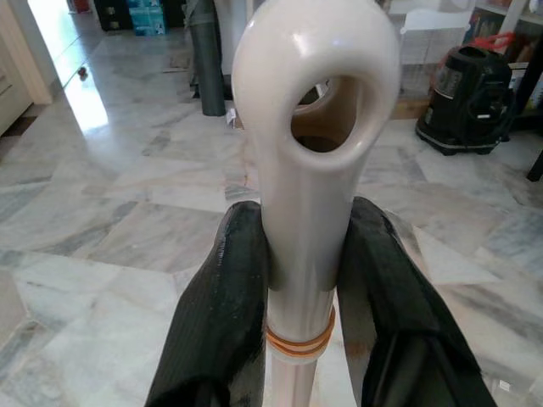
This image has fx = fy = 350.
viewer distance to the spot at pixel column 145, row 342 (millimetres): 865
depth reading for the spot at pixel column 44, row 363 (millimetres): 831
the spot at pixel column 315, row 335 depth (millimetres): 113
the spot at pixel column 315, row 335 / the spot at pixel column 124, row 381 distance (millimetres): 861
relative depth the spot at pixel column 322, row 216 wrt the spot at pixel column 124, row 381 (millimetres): -726
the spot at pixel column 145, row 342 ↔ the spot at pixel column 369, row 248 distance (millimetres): 922
